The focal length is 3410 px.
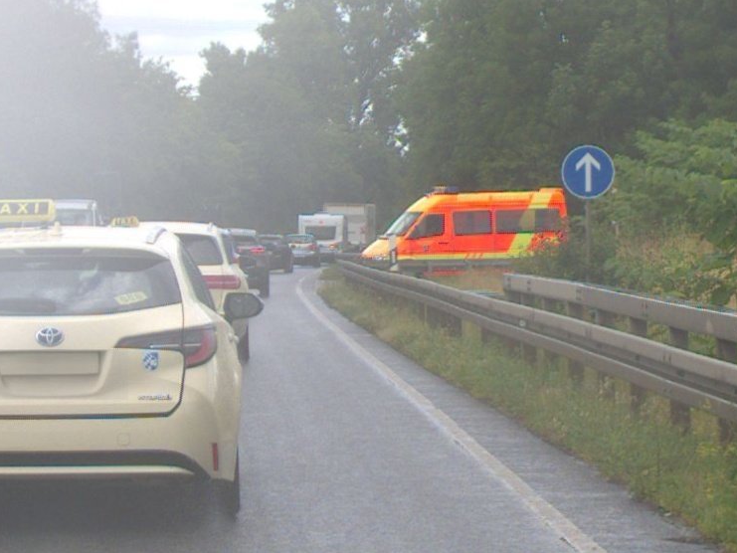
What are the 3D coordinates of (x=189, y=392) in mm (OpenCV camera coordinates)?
(-814, 525, 15473)

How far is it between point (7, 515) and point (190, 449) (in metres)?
0.97

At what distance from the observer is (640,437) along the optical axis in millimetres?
20943

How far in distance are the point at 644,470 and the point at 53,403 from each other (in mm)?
5089

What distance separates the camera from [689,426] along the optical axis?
841 inches

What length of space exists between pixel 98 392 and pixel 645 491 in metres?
4.04

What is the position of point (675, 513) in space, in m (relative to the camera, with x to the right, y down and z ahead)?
(1.53, 1.17, 17.08)

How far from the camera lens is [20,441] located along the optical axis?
15.4 metres

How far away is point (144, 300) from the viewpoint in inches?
614

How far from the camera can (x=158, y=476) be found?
15.4 meters

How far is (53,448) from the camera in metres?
15.4

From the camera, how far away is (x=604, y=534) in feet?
52.7

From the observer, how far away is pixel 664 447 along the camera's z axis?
65.3 ft

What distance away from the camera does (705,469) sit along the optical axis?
19044mm

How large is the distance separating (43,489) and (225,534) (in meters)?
0.91

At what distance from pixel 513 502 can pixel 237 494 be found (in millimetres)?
2506

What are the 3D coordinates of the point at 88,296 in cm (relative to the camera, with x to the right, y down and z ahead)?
(-133, 9, 1617)
